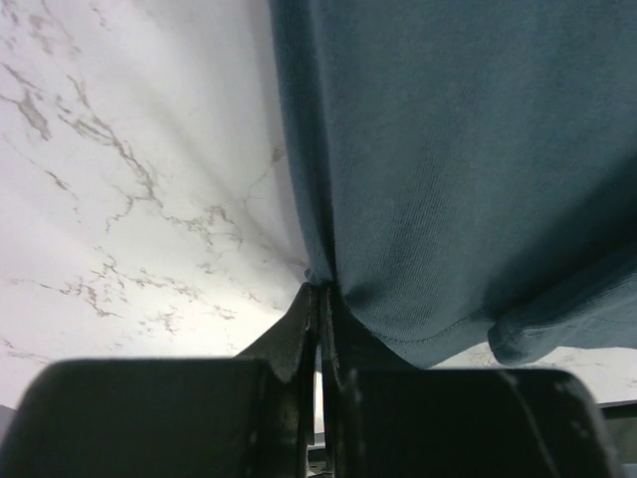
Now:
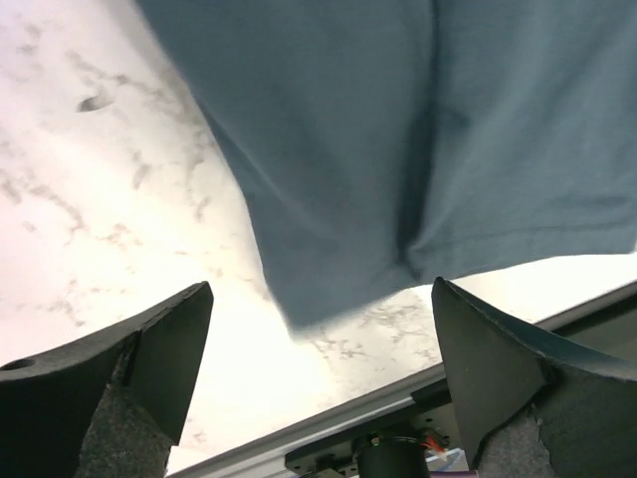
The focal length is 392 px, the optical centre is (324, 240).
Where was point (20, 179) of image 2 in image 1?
[57, 99]
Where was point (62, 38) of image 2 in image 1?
out of view
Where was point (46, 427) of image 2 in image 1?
on the gripper
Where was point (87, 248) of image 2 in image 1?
[148, 229]
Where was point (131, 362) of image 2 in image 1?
on the gripper
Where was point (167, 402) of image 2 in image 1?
on the gripper
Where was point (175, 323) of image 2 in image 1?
on the gripper
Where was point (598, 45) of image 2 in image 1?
out of view
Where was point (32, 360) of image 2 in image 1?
on the gripper
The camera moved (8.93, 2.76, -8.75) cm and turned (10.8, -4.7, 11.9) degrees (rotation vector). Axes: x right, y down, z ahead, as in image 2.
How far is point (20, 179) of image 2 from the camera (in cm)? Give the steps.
In image 1: (57, 99)
Lens distortion: small
Corrected for the turn = (57, 99) rotated by (-10.8, 4.7, -11.9) degrees = (96, 232)
Shift in x = 96 - 20 = 76 px
Pixels from centre = 96 - 324 = -228 px
Depth = (focal length * move right - pixels from centre * move ahead) / shift = (392 * 8.93 - (-228) * (-8.75)) / 76 = (3500.56 - 1995) / 76 = 1505.56 / 76 = 19.8 cm
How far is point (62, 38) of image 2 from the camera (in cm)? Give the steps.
In image 1: out of view, so can't triangulate
Depth by eye ≈ 15.6 cm
